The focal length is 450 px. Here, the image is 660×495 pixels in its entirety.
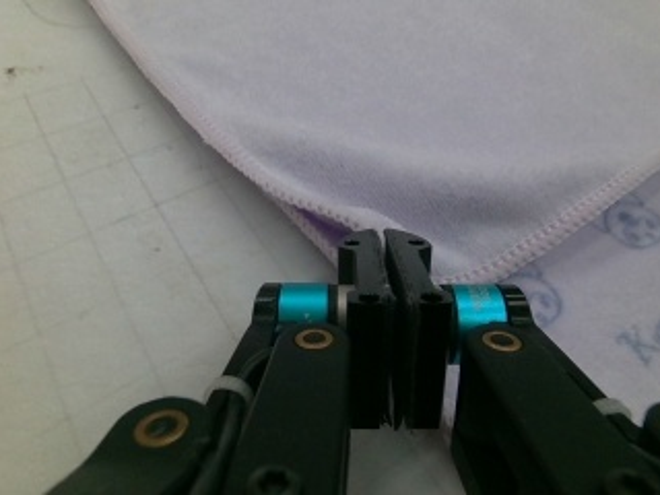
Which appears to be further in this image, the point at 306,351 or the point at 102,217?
the point at 102,217

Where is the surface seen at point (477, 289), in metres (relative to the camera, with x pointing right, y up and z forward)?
(0.028, -0.008, 0.085)

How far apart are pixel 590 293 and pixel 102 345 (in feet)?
0.439

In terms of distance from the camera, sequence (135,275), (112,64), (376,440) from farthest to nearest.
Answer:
(112,64) > (135,275) > (376,440)

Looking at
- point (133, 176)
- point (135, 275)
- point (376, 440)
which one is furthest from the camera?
point (133, 176)

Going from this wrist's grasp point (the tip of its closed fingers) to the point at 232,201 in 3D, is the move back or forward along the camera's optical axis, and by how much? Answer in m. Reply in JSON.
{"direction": "forward", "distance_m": 0.027}

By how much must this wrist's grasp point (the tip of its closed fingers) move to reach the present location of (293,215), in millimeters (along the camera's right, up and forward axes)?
(-22, 17, 18)

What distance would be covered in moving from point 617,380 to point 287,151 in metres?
0.114

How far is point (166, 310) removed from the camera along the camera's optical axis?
11.7cm

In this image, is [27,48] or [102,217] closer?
[102,217]

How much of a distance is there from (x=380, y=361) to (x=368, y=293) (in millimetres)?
12

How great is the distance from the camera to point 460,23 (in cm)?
21.2

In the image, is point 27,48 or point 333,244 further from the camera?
point 27,48

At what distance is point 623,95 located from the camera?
18.6 centimetres

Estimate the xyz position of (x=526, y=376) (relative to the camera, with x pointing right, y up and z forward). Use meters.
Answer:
(0.028, -0.018, 0.063)

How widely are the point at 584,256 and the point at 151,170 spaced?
139 mm

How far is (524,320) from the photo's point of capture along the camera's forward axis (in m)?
0.080

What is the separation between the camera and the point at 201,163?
148mm

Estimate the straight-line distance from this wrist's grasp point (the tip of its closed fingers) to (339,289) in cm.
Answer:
2.9

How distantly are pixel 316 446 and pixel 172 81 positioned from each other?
0.507ft

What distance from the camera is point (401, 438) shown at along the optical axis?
0.103 meters

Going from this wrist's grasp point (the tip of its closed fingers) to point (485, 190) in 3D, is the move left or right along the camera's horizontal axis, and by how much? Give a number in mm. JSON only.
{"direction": "right", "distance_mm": 38}

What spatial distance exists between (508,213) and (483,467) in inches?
3.43

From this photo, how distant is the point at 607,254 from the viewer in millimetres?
137

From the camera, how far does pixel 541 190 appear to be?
143 mm

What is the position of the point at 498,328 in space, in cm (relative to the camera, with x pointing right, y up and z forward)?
(2.8, -1.4, 7.4)

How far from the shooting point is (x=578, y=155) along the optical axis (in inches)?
6.25
